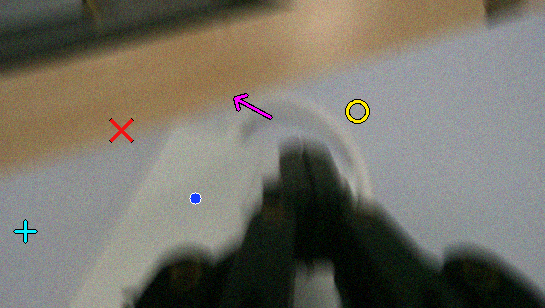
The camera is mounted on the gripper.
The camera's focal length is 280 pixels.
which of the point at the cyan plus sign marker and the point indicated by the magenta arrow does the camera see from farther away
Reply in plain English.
The point indicated by the magenta arrow is the farther one.
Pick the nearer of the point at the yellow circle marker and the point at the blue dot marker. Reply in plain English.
The point at the blue dot marker sits closer.
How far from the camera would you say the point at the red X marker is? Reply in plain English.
About 6.9 in from the camera.
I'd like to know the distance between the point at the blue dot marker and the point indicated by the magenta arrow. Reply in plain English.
3.9 in or so.
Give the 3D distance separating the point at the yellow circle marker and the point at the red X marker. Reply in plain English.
Somewhere around 5.8 in.
